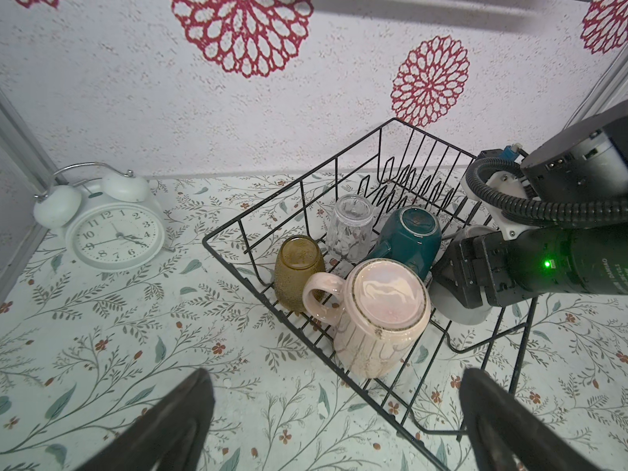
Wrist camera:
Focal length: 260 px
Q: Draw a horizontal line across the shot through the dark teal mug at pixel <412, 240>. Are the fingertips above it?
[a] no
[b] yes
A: [a]
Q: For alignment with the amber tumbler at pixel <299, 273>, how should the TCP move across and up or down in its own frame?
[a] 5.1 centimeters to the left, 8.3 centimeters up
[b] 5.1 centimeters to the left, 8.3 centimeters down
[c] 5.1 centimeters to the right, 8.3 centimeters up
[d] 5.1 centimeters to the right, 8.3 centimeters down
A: [b]
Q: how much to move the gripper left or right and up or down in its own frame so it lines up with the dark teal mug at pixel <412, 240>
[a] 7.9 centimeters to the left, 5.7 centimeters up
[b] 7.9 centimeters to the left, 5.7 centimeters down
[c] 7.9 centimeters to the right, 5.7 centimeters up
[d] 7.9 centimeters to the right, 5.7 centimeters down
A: [d]
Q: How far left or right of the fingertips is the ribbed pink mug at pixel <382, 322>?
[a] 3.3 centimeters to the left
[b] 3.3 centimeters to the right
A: [b]
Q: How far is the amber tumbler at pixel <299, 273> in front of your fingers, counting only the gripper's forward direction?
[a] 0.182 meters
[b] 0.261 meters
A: [a]
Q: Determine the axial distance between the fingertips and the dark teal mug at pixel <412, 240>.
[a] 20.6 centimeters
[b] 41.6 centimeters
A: [a]
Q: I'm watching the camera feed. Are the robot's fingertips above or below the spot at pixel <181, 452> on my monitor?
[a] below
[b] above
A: [b]
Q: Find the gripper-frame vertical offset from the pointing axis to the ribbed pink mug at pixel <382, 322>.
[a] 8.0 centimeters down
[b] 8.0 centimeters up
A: [a]
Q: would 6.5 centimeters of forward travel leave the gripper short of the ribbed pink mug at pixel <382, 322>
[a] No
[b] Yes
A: [b]
